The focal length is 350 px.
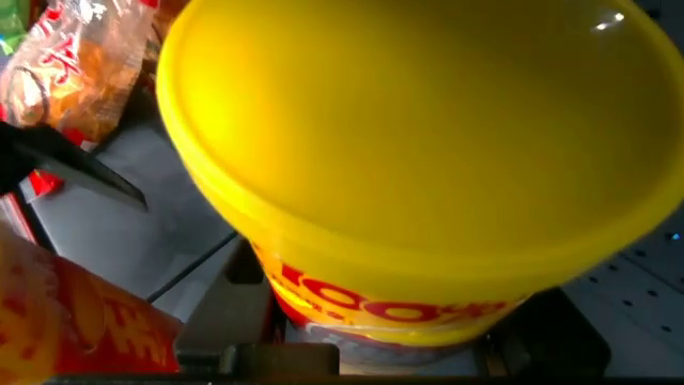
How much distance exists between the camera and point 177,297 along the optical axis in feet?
0.89

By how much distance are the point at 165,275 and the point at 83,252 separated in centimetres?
7.7

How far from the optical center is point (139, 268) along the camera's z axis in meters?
0.28

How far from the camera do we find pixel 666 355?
0.24 meters

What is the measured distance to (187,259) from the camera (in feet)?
0.95

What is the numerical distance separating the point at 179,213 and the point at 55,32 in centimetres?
21.4

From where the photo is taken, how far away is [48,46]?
0.32 meters

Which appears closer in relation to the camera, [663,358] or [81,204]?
[663,358]

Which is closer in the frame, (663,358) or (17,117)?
(663,358)

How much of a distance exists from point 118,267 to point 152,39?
0.679 feet

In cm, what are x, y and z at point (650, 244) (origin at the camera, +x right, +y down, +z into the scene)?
(18.6, 3.0, 21.1)

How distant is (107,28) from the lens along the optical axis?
296 millimetres

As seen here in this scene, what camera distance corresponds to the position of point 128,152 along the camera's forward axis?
0.36 metres

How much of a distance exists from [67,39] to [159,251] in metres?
0.21

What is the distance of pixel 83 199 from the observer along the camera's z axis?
0.33 meters

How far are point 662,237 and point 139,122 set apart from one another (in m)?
0.45

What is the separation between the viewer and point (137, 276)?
0.28 metres

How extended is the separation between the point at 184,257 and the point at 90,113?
0.17 m

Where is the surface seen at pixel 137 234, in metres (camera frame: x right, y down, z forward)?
(-0.174, 0.034, 0.303)

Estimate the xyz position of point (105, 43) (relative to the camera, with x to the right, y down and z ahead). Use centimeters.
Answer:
(-20.1, -13.0, 30.1)

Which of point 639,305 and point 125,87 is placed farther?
point 125,87
